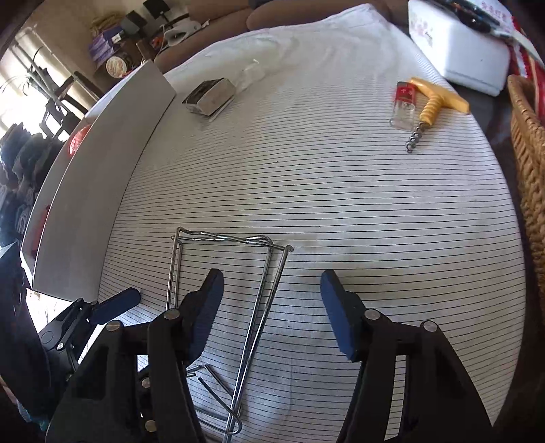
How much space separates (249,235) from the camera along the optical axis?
0.156 meters

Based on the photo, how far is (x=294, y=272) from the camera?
134mm

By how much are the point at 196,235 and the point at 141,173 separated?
0.536ft

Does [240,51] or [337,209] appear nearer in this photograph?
[337,209]

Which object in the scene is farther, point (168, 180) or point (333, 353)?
point (168, 180)

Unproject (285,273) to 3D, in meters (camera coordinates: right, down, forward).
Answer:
(0.010, 0.035, 0.135)

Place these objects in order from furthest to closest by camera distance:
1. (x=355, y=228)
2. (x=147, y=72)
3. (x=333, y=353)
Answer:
1. (x=147, y=72)
2. (x=355, y=228)
3. (x=333, y=353)

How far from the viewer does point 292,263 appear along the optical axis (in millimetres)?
137

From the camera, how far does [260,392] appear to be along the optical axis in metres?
0.105

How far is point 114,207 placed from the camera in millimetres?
232

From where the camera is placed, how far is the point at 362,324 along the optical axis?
2.81 inches

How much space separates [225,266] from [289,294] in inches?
2.10

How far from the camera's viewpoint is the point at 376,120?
0.160 m

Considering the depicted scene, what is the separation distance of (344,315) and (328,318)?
0.141 feet

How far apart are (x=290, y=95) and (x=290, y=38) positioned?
0.234 metres

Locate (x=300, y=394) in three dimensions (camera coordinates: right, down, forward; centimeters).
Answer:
(1.9, 11.0, 9.7)

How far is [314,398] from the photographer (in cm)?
9.3
